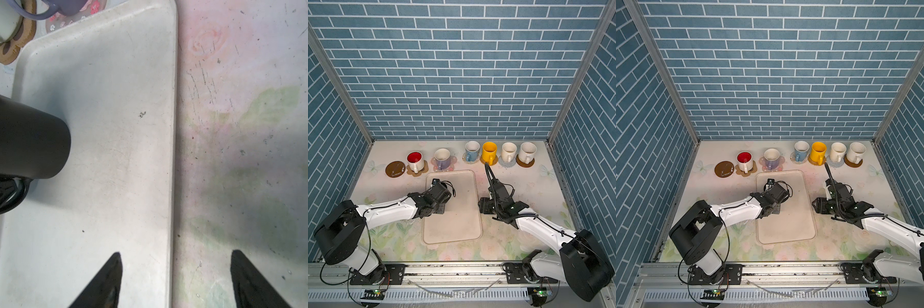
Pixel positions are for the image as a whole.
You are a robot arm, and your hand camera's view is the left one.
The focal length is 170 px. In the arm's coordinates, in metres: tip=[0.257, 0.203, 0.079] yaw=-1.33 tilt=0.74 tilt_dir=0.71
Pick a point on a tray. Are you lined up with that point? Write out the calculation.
Tray: pixel (97, 80)
Spot straight below the gripper: (201, 234)
Offset right in the picture: about -0.125 m
Offset up in the picture: about 0.167 m
Picture right, in the arm's axes = (cos(yaw), sin(yaw)) = (cos(-1.33), sin(-1.33)) = (0.238, -0.971)
Picture up, in the arm's axes = (-sin(yaw), cos(yaw)) = (0.971, 0.238)
Move = offset right * picture right + offset up * picture up = -0.125 * (0.238, -0.971) + 0.167 * (0.971, 0.238) = (0.132, 0.161) m
Target = tip + move = (0.257, 0.203) + (0.132, 0.161) = (0.389, 0.364) m
Distance to move = sqrt(0.132^2 + 0.161^2) = 0.208 m
Lined up (within 0.02 m)? 0.208 >= 0.02, so no
